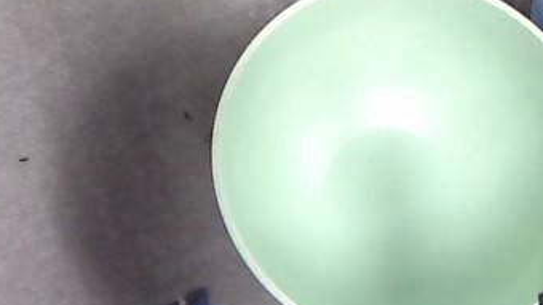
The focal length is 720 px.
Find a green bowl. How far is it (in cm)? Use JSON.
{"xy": [408, 147], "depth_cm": 34.9}
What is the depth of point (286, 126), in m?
0.32
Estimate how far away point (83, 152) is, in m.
0.34
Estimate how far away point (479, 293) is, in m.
0.30
